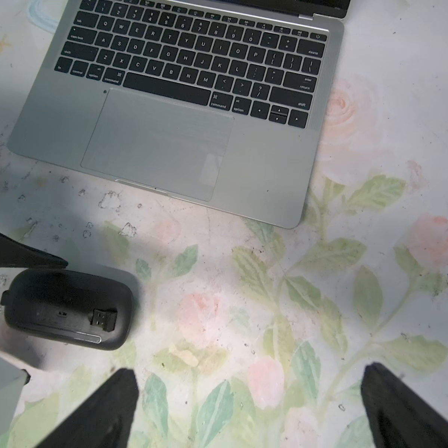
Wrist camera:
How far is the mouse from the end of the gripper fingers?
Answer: 19.2 cm
